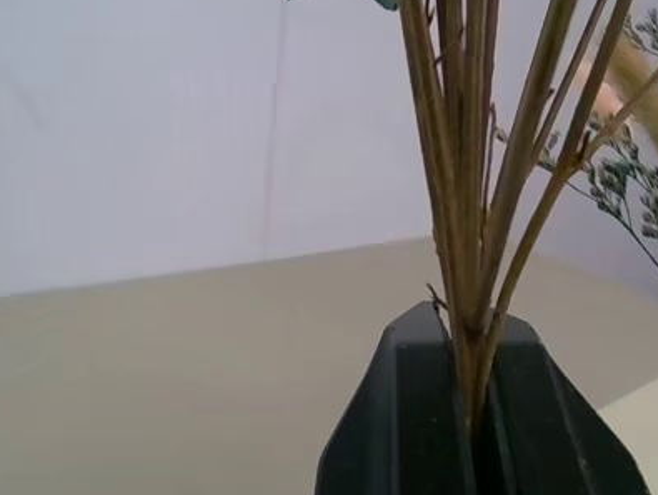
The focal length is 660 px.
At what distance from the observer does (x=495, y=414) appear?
0.221ft

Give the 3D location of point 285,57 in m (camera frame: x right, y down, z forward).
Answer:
(-0.042, -0.190, 0.672)

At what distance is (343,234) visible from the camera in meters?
0.783

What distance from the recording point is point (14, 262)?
57.0 cm

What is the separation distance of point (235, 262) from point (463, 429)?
66.0 centimetres

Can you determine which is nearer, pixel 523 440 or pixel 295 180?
pixel 523 440

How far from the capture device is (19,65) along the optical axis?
1.743 feet

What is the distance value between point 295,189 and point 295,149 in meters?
0.044

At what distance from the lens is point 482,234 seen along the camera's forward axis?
7.2 cm

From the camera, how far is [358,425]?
68 millimetres

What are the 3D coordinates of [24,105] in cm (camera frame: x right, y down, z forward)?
(-24.0, -11.2, 54.2)

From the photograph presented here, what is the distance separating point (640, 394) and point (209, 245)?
1.435ft

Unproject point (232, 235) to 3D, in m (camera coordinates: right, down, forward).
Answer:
(-0.099, -0.011, 0.697)

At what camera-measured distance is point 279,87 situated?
0.678m

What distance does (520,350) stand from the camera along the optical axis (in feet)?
0.240

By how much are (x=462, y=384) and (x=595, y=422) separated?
0.048 ft

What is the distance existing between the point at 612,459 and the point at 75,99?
0.573 metres

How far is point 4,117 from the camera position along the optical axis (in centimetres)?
53.6

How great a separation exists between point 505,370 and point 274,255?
67.4 centimetres
